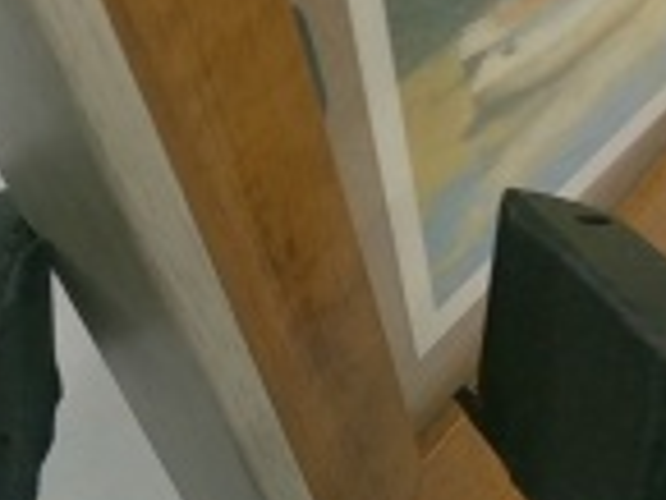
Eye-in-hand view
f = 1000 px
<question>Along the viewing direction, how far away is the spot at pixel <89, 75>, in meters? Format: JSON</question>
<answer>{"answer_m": 0.065}</answer>
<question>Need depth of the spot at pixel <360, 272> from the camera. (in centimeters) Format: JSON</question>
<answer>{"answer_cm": 10.6}</answer>
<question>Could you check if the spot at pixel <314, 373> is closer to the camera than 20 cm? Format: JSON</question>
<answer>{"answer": true}</answer>
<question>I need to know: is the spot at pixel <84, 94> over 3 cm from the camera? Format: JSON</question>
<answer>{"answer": true}</answer>
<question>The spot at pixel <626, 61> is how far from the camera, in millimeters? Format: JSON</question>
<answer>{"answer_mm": 140}</answer>
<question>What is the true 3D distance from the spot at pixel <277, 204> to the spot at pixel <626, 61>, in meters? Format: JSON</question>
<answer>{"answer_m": 0.068}</answer>
